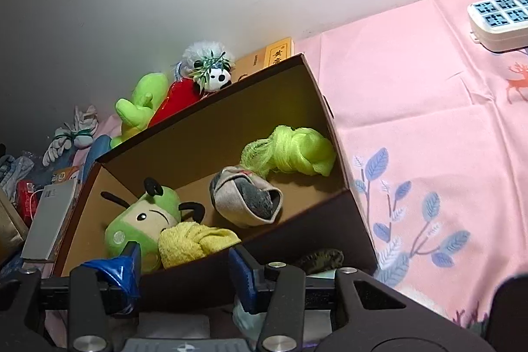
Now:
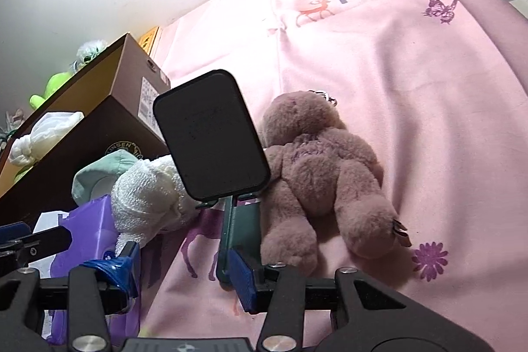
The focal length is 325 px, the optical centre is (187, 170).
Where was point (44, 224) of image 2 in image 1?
out of view
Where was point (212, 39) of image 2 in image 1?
[388, 81]
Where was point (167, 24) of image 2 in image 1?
[302, 38]
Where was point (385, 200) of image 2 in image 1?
out of view
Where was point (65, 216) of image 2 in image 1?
out of view
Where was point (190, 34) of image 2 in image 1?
[346, 61]
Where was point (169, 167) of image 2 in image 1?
hidden
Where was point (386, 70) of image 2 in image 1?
out of view
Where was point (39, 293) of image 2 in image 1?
on the gripper
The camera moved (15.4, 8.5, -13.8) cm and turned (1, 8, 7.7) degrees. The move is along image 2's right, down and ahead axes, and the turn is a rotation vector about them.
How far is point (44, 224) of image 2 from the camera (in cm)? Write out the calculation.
Match in image 1: out of view, so can't triangulate
Depth by eye ≈ 32.9 cm
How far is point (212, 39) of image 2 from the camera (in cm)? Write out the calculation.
Match in image 1: (388, 81)
Lens distortion: too large to triangulate
Depth by eye ≈ 53.6 cm
